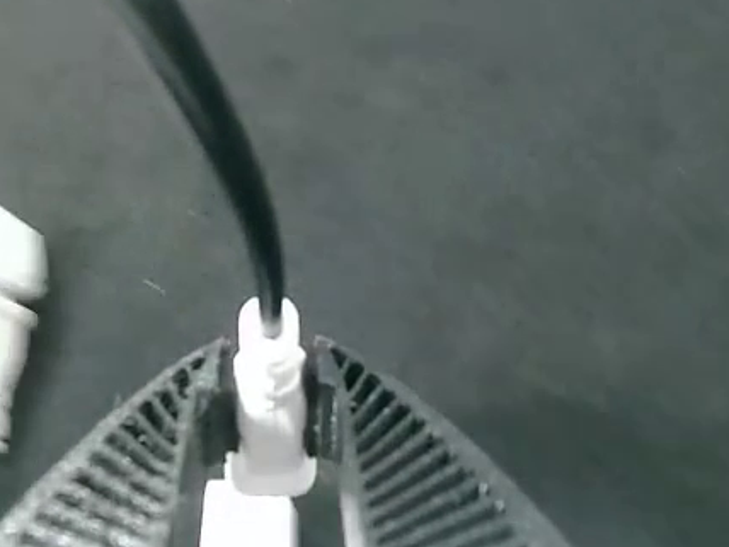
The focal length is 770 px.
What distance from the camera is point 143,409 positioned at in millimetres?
110

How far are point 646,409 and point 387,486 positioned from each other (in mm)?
99

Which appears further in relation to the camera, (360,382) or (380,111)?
(380,111)

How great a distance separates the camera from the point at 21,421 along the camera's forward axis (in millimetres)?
198

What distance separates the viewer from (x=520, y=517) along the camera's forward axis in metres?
0.091

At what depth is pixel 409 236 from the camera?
20.8cm

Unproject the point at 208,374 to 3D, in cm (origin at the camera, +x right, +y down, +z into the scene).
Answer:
(-2.4, 1.6, 12.1)

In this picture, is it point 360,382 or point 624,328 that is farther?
point 624,328

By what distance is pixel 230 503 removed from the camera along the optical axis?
17.0 centimetres

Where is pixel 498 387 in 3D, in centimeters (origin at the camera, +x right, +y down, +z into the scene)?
(3.1, 2.7, 18.4)

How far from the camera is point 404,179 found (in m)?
0.217

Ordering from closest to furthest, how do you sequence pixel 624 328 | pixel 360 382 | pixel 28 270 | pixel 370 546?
1. pixel 370 546
2. pixel 360 382
3. pixel 624 328
4. pixel 28 270

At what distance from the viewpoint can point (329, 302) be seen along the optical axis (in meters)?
0.202

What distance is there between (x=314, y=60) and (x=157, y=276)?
0.086 metres

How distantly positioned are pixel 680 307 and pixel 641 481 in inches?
1.70

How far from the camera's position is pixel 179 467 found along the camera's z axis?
99 millimetres

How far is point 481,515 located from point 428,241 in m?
0.120
